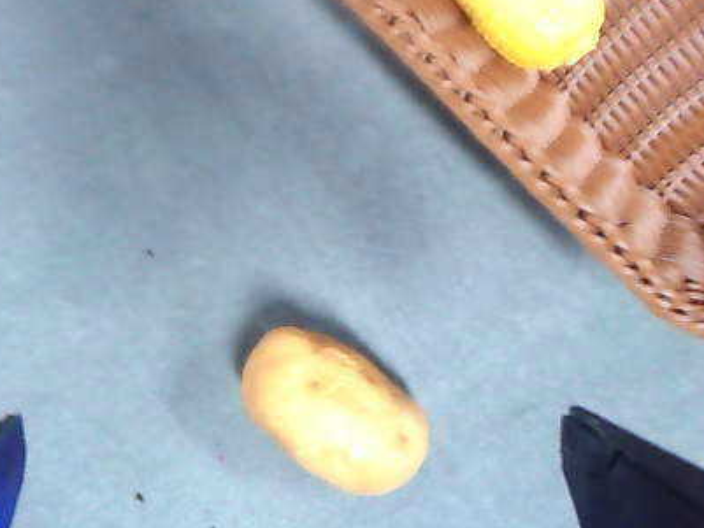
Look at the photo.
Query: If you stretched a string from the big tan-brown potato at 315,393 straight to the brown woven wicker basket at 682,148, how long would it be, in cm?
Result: approximately 20.8 cm
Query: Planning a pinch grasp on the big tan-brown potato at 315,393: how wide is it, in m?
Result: approximately 0.054 m
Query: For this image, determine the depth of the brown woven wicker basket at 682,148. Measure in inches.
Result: approximately 14.8 in
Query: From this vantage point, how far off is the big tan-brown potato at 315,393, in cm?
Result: approximately 34.2 cm
